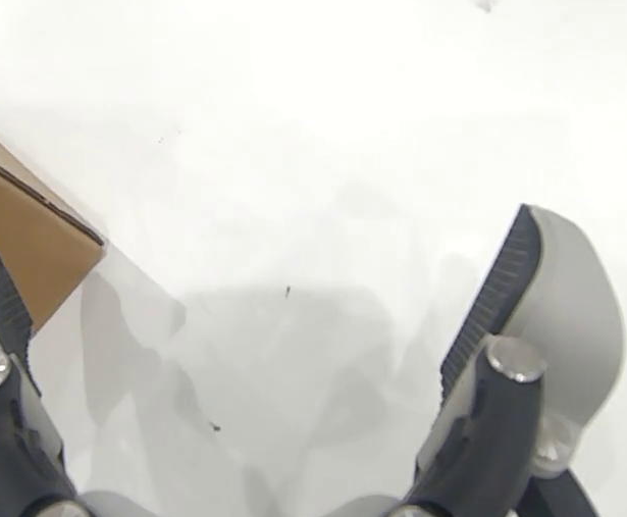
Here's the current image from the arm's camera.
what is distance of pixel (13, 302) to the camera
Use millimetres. 100 mm.
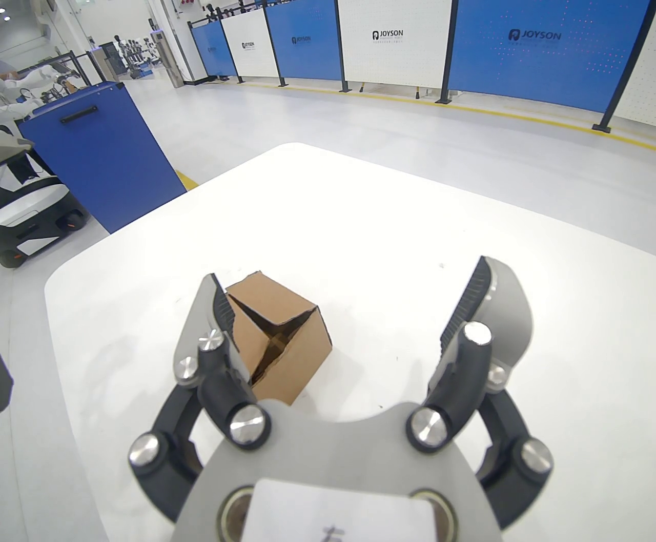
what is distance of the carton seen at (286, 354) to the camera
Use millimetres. 179 mm.
